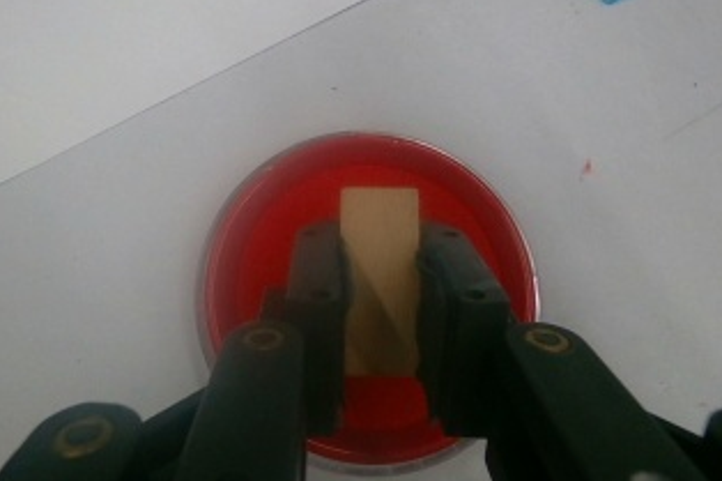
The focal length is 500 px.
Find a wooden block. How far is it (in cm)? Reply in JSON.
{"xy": [378, 208], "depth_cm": 9.1}
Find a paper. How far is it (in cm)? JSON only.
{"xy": [14, 60], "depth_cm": 13.7}
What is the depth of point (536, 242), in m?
0.133
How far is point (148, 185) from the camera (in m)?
0.131
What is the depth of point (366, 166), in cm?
12.2
